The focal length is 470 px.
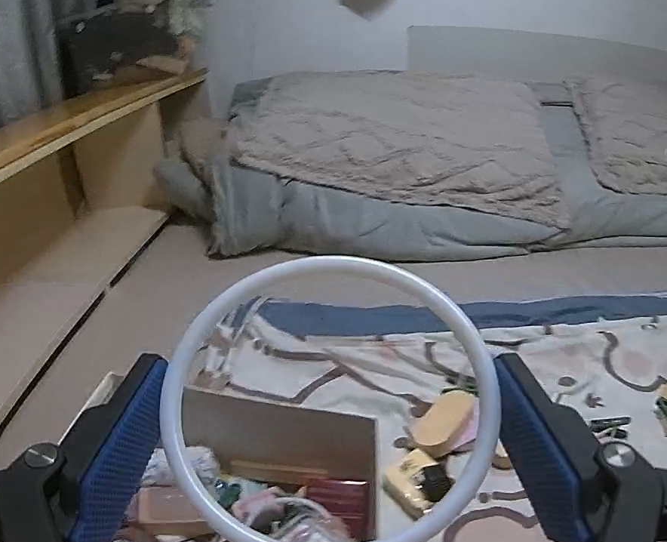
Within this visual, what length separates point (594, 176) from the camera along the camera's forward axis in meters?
0.92

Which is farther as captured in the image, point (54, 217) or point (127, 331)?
point (54, 217)

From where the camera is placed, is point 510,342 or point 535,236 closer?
point 510,342

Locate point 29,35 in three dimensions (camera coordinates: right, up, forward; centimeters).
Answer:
(-72.3, 54.5, 81.7)

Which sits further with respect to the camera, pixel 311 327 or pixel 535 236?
pixel 535 236

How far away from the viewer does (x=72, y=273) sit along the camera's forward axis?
2.563ft

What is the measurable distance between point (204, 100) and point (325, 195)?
632 mm

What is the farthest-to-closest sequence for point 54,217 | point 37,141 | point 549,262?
1. point 54,217
2. point 549,262
3. point 37,141

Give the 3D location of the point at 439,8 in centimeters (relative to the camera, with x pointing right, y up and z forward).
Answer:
(29.1, 70.0, 108.0)

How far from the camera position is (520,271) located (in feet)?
2.74

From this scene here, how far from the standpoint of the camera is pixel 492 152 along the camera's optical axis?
2.994ft

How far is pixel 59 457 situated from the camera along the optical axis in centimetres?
6.7

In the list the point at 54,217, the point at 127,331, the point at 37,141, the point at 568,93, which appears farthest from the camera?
the point at 568,93

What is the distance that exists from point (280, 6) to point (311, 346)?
3.159 feet

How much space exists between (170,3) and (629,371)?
3.882 feet

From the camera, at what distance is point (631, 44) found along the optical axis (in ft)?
3.45

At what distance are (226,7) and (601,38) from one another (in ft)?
3.58

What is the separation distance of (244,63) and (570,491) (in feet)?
4.34

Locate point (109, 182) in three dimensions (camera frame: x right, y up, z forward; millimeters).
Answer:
(-547, 209, 1019)

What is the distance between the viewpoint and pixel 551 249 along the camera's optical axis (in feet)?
2.95

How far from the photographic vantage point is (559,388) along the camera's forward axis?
0.54 m

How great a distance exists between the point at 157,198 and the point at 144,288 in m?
0.33

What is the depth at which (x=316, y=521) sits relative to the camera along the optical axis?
0.34 meters
